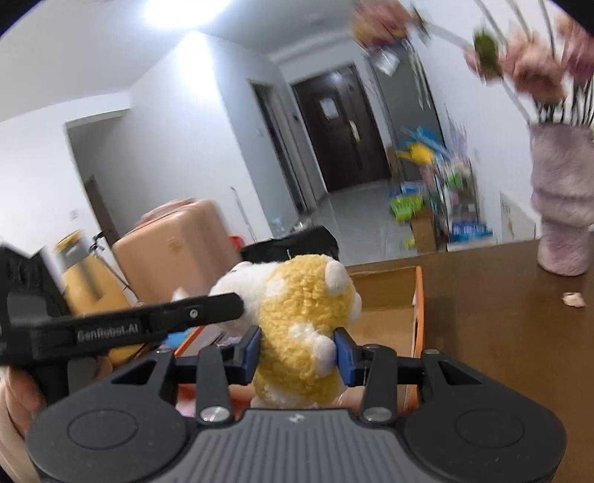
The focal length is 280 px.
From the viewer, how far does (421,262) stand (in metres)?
0.496

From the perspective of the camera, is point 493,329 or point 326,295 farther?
point 493,329

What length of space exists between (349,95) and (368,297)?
4.458 metres

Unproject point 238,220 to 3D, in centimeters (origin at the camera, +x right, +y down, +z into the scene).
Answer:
(-65.6, -52.6, 296.7)

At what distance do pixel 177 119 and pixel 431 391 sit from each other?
333.7cm

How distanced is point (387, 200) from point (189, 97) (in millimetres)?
2747

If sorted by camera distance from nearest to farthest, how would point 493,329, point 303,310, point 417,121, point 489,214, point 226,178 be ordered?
point 303,310
point 493,329
point 489,214
point 417,121
point 226,178

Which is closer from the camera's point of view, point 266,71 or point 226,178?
point 226,178

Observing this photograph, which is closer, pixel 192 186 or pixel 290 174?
pixel 192 186

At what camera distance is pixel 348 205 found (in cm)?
380.6

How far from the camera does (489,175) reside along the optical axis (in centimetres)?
118.2

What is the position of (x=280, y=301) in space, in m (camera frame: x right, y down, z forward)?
(-0.009, 0.017, 0.140)

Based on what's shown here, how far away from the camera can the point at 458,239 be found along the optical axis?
4.801ft

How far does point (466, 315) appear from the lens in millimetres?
332

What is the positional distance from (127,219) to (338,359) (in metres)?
4.403

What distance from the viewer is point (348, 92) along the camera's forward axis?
12.337 feet

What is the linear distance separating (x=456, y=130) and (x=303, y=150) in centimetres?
286.0

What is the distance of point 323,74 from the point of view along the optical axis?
370.3 centimetres

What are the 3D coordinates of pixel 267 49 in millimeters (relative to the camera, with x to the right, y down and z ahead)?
(-470, -3316, 3193)

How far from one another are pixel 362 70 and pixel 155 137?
10.658ft

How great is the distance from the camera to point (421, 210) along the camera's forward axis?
2.076m

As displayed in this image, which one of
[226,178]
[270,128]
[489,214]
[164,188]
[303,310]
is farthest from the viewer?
[270,128]

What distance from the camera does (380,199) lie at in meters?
3.566
